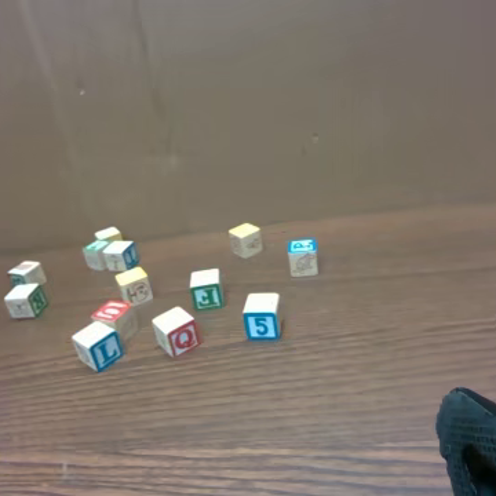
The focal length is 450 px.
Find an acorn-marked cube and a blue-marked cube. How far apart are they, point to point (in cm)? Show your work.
Acorn-marked cube: at (179, 338), depth ≈ 40.0 cm
Blue-marked cube: at (97, 342), depth ≈ 39.9 cm
Gap across the image ≈ 7.4 cm
Depth gap = 40.0 - 39.9 = 0.1 cm
Distance = sqrt(gap across the image^2 + depth gap^2) = sqrt(7.4^2 + 0.1^2) = 7.4 cm
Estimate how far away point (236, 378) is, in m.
0.37
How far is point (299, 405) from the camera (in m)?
0.33
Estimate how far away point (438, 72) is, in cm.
51.9
